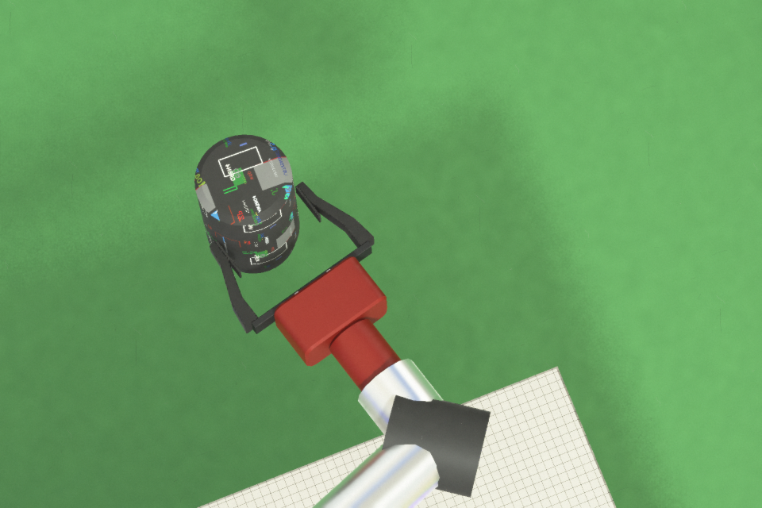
[request] Find the distance between the surface at (87, 390) and the camera.
[reply] 3.15 m.
[request] Tell me the distance from the viewpoint to the jar near (248, 202).
[reply] 2.29 m.
[request] Of the two, the surface at (569, 84) and the surface at (472, 481), which is closest to the camera?
[reply] The surface at (472, 481).
[request] Along the viewing direction, how far away is the surface at (237, 214)?
[reply] 2.29 m.
[request] Tell me the distance between the surface at (472, 481) and the jar near (248, 202).
[reply] 0.30 m.
[request] Could you estimate how far the surface at (286, 190) is from the camera?
[reply] 2.30 m.
[request] Camera-to-surface at (298, 225) range?
[reply] 2.40 m.
